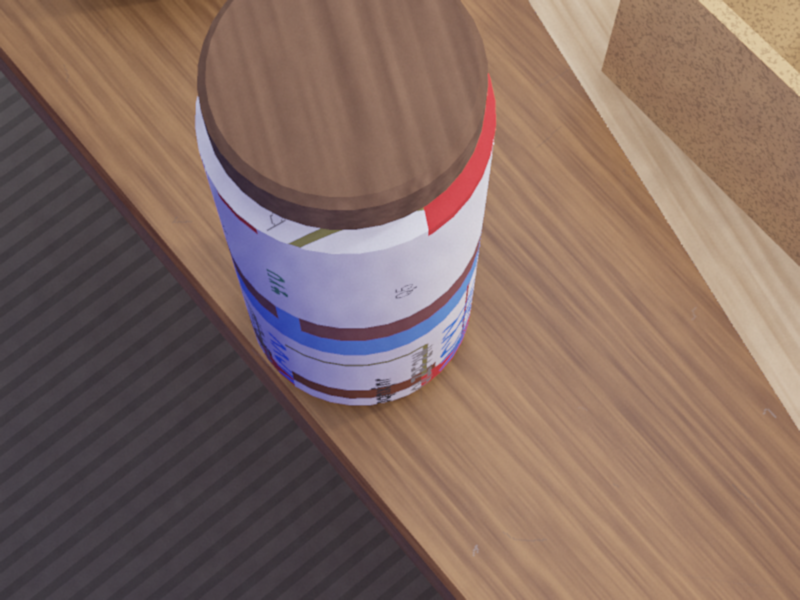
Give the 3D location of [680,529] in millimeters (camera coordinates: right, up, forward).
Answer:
(80, -66, 431)

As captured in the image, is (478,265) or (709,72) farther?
(478,265)

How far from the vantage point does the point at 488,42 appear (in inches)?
18.97

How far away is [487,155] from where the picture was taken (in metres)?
0.327

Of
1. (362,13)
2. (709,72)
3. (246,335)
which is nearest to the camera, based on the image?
(362,13)

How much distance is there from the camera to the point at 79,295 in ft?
3.778

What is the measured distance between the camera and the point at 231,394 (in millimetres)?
1126

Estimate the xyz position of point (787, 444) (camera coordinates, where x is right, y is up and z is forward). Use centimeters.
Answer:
(11.3, -4.2, 43.9)

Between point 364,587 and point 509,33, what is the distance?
26.25 inches

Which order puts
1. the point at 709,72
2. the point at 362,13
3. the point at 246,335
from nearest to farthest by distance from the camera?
the point at 362,13
the point at 709,72
the point at 246,335

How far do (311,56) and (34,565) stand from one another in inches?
33.29

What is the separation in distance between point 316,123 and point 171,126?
0.175 metres

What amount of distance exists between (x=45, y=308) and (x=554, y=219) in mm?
756

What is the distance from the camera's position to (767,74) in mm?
398

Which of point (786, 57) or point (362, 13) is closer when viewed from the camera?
point (362, 13)

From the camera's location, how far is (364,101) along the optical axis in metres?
0.309

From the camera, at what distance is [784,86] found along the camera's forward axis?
1.296 ft

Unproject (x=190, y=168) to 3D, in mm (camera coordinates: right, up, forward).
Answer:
(-65, 41, 468)

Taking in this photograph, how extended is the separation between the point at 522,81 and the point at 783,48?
0.272 ft

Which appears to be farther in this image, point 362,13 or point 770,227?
point 770,227

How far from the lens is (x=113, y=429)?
111.8 centimetres

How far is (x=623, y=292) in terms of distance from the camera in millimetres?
455

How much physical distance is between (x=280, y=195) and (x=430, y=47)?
4.5 cm
